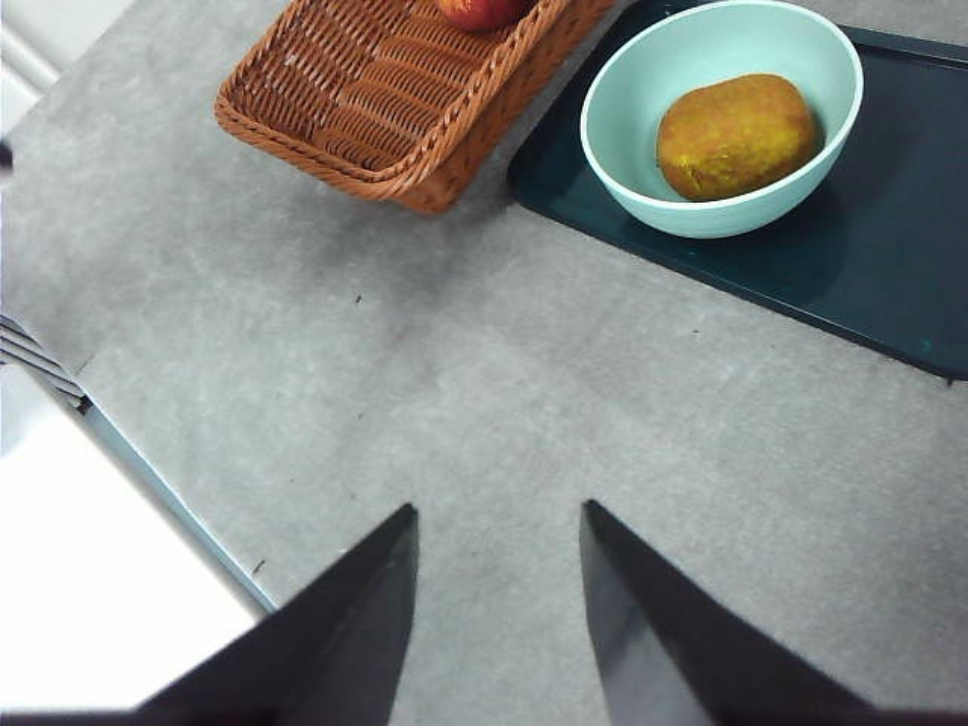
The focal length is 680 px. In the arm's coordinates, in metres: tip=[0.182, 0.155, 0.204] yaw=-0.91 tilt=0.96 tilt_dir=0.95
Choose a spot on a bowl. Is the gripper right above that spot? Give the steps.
Bowl: pixel (637, 168)
Spot straight below the gripper: (672, 657)
Gap right in the image ≈ 0.016 m (measured in the arm's xy plane; from this camera angle, the point appears left of the landing spot)
Gap up in the image ≈ 0.227 m
Image right, in the arm's axes = (cos(yaw), sin(yaw)) = (cos(-0.91), sin(-0.91)) = (0.614, -0.790)
Image up, in the arm's axes = (-sin(yaw), cos(yaw)) = (0.790, 0.614)
Move = gap right × image right + gap up × image up = 0.016 × (0.614, -0.790) + 0.227 × (0.790, 0.614) = (0.189, 0.127) m
New position = tip + move = (0.182, 0.155) + (0.189, 0.127) = (0.371, 0.282) m
Length of the move = √(0.189² + 0.127²) = 0.228 m
Lined up (within 0.02 m)? 0.228 ≥ 0.02, so no
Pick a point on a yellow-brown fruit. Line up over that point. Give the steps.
Yellow-brown fruit: pixel (735, 135)
Spot straight below the gripper: (672, 657)
Gap right in the image ≈ 0.063 m
Gap up in the image ≈ 0.206 m
Image right, in the arm's axes = (cos(yaw), sin(yaw)) = (cos(-0.91), sin(-0.91)) = (0.614, -0.790)
Image up, in the arm's axes = (-sin(yaw), cos(yaw)) = (0.790, 0.614)
Move = gap right × image right + gap up × image up = 0.063 × (0.614, -0.790) + 0.206 × (0.790, 0.614) = (0.201, 0.077) m
New position = tip + move = (0.182, 0.155) + (0.201, 0.077) = (0.383, 0.232) m
Length of the move = √(0.201² + 0.077²) = 0.215 m
Lined up to begin with (within 0.02 m)? 0.215 ≥ 0.02, so no
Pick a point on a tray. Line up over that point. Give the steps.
Tray: pixel (847, 257)
Spot straight below the gripper: (672, 657)
Gap right in the image ≈ 0.100 m
Gap up in the image ≈ 0.163 m
Image right, in the arm's axes = (cos(yaw), sin(yaw)) = (cos(-0.91), sin(-0.91)) = (0.614, -0.790)
Image up, in the arm's axes = (-sin(yaw), cos(yaw)) = (0.790, 0.614)
Move = gap right × image right + gap up × image up = 0.100 × (0.614, -0.790) + 0.163 × (0.790, 0.614) = (0.190, 0.021) m
New position = tip + move = (0.182, 0.155) + (0.190, 0.021) = (0.372, 0.176) m
Length of the move = √(0.190² + 0.021²) = 0.191 m
Lined up to begin with (within 0.02 m)? 0.191 ≥ 0.02, so no
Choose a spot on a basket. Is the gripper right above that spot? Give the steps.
Basket: pixel (378, 106)
Spot straight below the gripper: (672, 657)
Gap right in the image ≈ -0.147 m
Gap up in the image ≈ 0.345 m
Image right, in the arm's axes = (cos(yaw), sin(yaw)) = (cos(-0.91), sin(-0.91)) = (0.614, -0.790)
Image up, in the arm's axes = (-sin(yaw), cos(yaw)) = (0.790, 0.614)
Move = gap right × image right + gap up × image up = -0.147 × (0.614, -0.790) + 0.345 × (0.790, 0.614) = (0.182, 0.328) m
New position = tip + move = (0.182, 0.155) + (0.182, 0.328) = (0.364, 0.483) m
Length of the move = √(0.182² + 0.328²) = 0.375 m
Lined up (within 0.02 m)? 0.375 ≥ 0.02, so no
